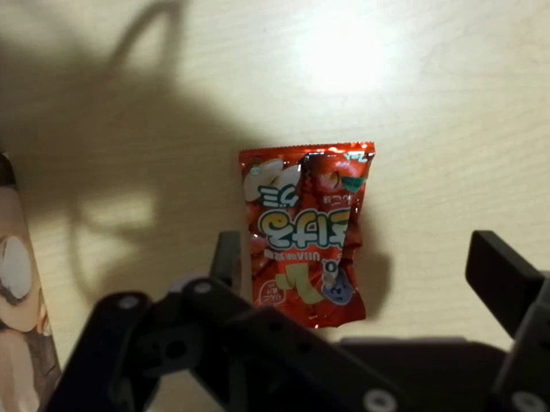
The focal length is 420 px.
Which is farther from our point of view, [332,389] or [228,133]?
[228,133]

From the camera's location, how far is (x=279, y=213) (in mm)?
330

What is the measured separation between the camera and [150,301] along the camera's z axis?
0.11 metres

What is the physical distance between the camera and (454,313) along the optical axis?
0.35m

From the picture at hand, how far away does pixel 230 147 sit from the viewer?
32.9 cm

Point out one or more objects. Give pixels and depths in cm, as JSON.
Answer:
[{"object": "orange sachet", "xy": [305, 234], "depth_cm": 33.1}]

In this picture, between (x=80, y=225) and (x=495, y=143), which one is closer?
(x=495, y=143)

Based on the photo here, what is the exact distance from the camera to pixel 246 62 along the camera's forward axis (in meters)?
0.32

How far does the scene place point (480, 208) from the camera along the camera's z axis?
32.9cm

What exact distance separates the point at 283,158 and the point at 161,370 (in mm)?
224

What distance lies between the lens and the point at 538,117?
0.31m

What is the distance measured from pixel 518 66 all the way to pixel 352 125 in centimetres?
12.7

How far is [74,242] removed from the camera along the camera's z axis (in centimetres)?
34.9

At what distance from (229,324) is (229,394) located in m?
0.02

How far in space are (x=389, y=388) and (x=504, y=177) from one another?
0.990 ft

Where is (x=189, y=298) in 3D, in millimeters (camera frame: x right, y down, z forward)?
(-22, 24, 111)

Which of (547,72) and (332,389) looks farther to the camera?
(547,72)

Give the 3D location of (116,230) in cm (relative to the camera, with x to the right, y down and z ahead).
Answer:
(-13.0, 2.0, 34.6)
